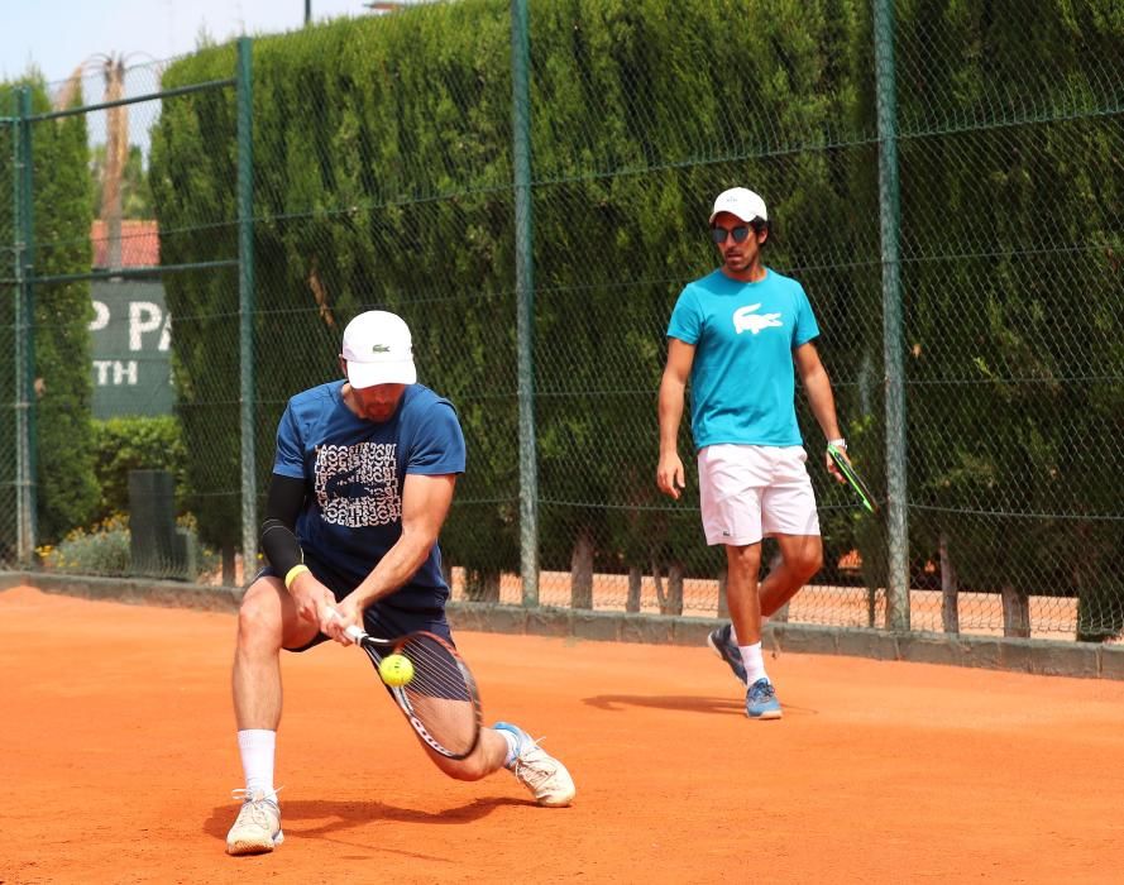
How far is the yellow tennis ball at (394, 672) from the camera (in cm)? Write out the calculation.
Edge pixels: (378, 670), (414, 670)
True size ~ 10.0 cm
Apparent size = 414 - 378 = 36 px
Focal length ~ 2030 px
Distance = focal length * true size / apparent size = 2030 * 10.0 / 36 = 563.9 cm
